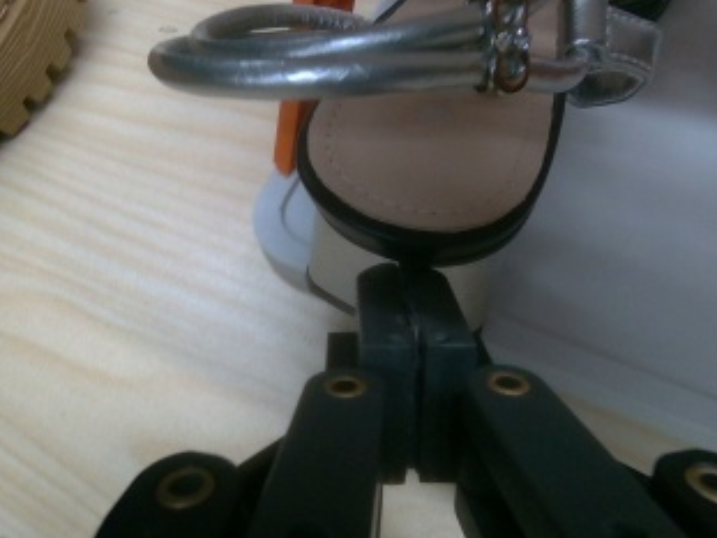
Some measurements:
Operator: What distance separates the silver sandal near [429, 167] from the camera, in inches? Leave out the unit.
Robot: 3.7
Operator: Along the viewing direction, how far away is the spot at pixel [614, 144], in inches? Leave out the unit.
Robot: 6.7
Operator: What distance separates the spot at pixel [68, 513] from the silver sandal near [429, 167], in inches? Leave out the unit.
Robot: 5.4
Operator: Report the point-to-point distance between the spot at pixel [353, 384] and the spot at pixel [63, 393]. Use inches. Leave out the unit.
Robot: 4.9
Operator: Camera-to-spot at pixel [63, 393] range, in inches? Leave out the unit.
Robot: 6.0
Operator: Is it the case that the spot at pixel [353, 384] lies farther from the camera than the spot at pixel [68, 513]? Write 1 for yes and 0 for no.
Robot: 0
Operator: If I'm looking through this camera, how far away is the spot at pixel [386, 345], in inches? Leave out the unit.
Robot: 3.1
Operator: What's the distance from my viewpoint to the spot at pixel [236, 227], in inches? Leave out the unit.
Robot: 6.9
